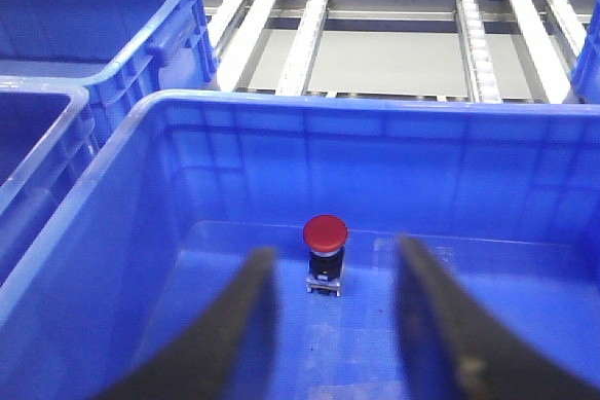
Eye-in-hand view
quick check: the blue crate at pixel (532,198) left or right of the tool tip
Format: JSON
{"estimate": "right"}

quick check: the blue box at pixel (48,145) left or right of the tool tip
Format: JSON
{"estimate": "left"}

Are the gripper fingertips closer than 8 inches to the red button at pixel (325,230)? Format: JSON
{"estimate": false}

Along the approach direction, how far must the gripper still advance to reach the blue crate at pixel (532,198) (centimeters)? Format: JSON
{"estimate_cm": 32.4}

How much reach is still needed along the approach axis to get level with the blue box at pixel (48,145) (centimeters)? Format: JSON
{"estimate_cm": 27.1}

